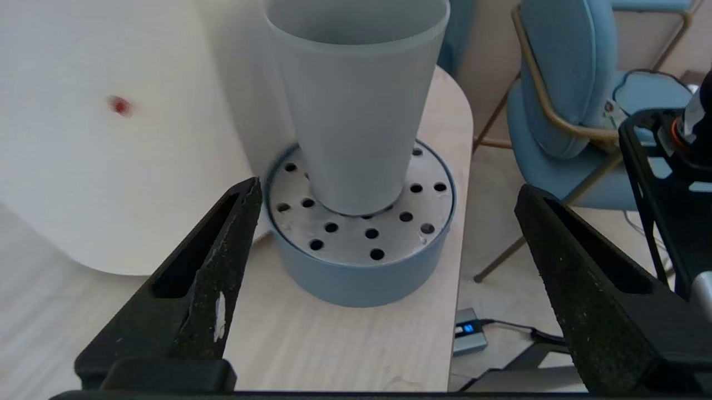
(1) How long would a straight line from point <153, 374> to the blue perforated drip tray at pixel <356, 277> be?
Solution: 14.6 cm
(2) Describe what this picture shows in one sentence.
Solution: Two black gripper fingers point towards a pale grey cup standing on a round, blue-sided base with a perforated metal top, on a light wooden surface with a blue chair in the background.
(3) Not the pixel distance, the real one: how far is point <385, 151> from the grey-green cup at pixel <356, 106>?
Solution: 3.5 cm
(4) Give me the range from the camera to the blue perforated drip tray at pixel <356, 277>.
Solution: 20.2 cm
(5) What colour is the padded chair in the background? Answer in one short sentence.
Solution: The chair is light blue.
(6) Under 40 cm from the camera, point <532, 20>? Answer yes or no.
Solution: no
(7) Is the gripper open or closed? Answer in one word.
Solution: Open
